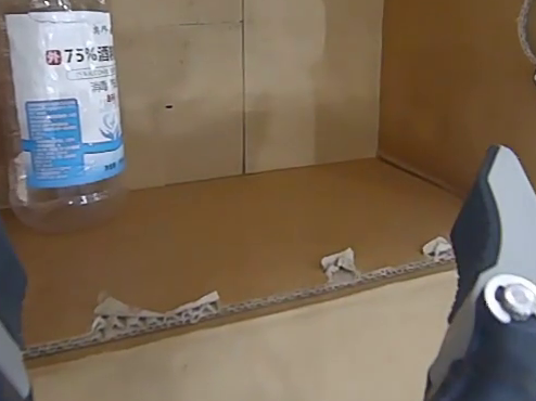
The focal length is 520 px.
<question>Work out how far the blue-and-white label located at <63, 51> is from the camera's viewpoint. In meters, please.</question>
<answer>In camera coordinates, the blue-and-white label located at <63, 51> has a depth of 0.261 m.</answer>
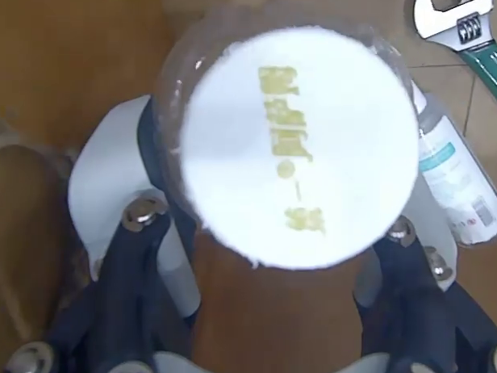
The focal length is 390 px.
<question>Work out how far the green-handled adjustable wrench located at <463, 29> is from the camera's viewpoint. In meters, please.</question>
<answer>In camera coordinates, the green-handled adjustable wrench located at <463, 29> has a depth of 0.216 m.</answer>
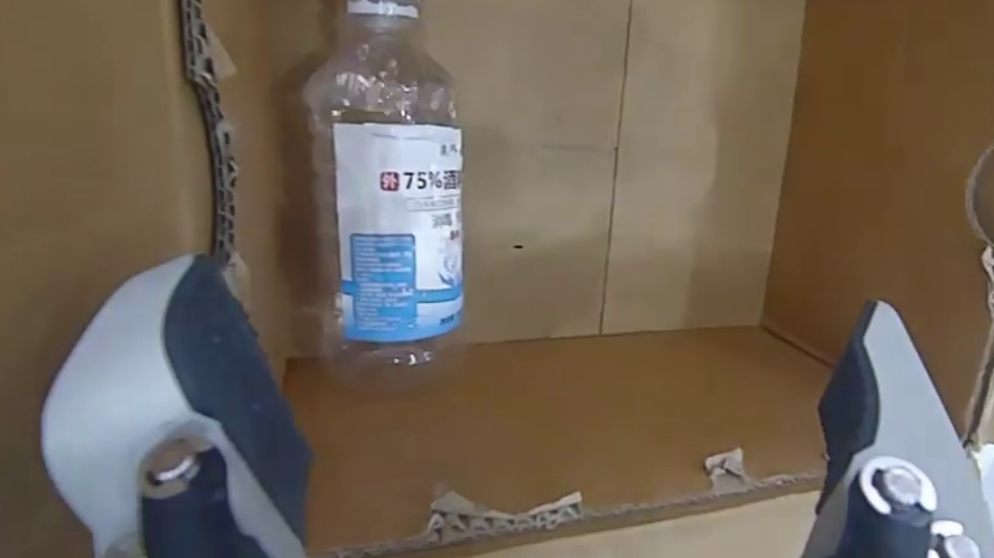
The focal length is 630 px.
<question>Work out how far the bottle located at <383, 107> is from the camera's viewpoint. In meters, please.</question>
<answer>In camera coordinates, the bottle located at <383, 107> has a depth of 0.246 m.</answer>
